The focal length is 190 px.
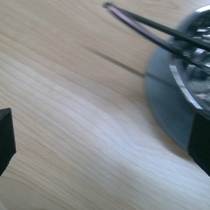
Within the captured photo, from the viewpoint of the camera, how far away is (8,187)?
15.7 cm

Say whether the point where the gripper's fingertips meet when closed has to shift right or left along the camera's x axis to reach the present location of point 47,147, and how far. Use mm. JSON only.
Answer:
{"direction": "left", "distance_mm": 50}

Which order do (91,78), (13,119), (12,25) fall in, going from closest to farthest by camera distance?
1. (13,119)
2. (91,78)
3. (12,25)

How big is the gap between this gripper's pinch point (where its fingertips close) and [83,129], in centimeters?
7.3

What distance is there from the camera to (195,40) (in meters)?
0.165

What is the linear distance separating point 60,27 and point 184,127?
0.181 m

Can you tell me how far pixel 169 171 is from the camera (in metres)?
0.172

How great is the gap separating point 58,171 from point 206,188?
0.415 ft

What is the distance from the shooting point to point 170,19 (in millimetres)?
245

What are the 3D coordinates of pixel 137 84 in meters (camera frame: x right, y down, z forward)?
(0.034, -0.022, 0.205)

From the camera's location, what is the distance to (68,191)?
0.160 metres

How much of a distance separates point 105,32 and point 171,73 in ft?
0.297

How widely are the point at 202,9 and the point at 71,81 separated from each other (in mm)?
139

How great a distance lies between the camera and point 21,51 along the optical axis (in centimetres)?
21.5

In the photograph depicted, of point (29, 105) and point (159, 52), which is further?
point (159, 52)

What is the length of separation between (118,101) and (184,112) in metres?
0.064

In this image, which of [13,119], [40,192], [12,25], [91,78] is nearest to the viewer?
[40,192]

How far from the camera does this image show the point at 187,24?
0.174 m

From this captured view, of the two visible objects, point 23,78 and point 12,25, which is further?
point 12,25

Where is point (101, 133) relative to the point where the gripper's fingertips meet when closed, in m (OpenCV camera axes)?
(0.000, 0.021, 0.069)

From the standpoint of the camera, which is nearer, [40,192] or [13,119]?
[40,192]

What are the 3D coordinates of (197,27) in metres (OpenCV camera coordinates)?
(0.084, -0.072, 0.185)

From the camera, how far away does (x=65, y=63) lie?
211 mm

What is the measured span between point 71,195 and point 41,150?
0.048 meters

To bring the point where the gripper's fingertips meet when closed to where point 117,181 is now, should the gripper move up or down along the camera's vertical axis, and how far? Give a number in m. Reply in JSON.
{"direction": "down", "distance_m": 0.060}

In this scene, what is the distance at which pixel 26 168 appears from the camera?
164 millimetres

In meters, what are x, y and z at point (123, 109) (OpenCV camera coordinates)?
(0.018, 0.005, 0.193)
